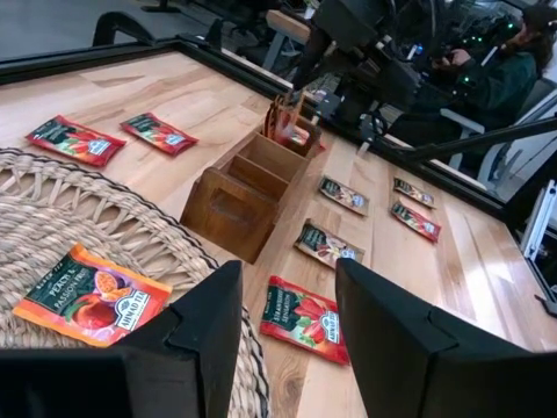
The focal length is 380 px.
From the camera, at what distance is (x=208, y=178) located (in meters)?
0.31

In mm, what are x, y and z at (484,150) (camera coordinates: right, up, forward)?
(372, 106, 699)

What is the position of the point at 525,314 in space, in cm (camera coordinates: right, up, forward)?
(30.8, -13.2, 48.3)

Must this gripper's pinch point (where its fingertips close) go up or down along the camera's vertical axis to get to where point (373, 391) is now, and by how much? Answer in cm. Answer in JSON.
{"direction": "down", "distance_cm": 2.0}

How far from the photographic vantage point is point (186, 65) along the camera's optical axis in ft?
2.26

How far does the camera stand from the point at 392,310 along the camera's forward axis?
75 mm

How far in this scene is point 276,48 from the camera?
2.03 metres

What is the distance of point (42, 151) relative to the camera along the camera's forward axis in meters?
0.33

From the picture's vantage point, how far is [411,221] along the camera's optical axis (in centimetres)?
55.4

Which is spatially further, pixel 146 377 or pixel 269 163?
pixel 269 163

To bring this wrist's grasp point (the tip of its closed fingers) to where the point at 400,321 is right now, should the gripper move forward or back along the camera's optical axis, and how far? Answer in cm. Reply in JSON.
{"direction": "back", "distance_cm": 3.9}

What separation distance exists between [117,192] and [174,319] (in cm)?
28.9

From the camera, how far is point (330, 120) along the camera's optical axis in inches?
28.54

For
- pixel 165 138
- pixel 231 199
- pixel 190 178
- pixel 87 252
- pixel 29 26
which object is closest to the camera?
pixel 87 252

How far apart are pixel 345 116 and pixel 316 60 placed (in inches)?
12.66

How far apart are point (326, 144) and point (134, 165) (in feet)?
1.25

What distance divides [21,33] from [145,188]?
2.85 metres

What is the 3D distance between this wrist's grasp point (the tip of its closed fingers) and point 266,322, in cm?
18.9

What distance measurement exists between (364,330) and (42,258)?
0.23m

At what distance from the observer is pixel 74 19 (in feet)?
9.95

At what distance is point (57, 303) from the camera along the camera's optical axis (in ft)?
0.71

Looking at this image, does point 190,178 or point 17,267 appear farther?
point 190,178

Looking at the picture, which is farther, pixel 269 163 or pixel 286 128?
pixel 286 128

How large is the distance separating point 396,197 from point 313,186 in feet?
0.54

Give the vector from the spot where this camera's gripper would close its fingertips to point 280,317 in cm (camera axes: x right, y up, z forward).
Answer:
(-0.3, -6.5, 18.6)

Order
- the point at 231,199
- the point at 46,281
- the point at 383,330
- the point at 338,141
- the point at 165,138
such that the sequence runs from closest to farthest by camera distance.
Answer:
the point at 383,330, the point at 46,281, the point at 231,199, the point at 165,138, the point at 338,141

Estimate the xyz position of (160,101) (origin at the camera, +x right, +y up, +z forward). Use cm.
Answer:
(-16.7, 15.2, 52.4)
